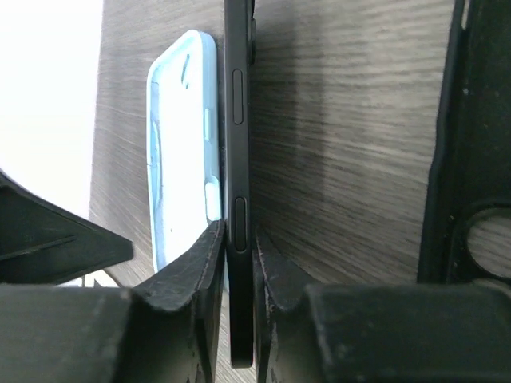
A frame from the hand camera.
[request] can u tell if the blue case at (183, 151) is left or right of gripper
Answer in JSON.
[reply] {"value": "left"}
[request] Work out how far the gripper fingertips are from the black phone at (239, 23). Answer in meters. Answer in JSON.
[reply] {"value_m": 0.081}
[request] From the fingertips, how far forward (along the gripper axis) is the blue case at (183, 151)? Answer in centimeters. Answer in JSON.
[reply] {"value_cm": 7.5}
